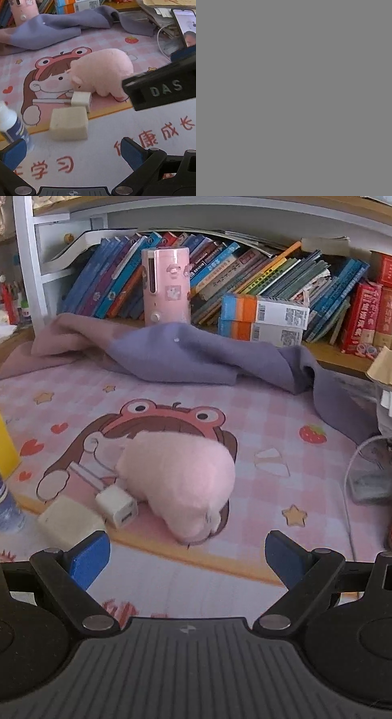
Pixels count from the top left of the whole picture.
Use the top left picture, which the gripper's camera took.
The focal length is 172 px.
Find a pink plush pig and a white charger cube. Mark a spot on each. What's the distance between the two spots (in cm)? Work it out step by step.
Pink plush pig: pixel (102, 73), depth ~ 25.5 cm
White charger cube: pixel (81, 99), depth ~ 26.5 cm
Offset in the image plane ~ 5.0 cm
Depth offset = 26.5 - 25.5 = 1.0 cm
Distance = sqrt(offset in the image plane**2 + depth offset**2) = sqrt(5.0**2 + 1.0**2) = 5.1 cm
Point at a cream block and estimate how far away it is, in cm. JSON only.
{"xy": [69, 123], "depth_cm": 23.5}
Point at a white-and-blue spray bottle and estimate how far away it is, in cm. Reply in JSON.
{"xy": [7, 117], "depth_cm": 18.7}
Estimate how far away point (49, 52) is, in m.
0.43
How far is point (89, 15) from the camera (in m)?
0.46
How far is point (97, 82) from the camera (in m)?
0.27
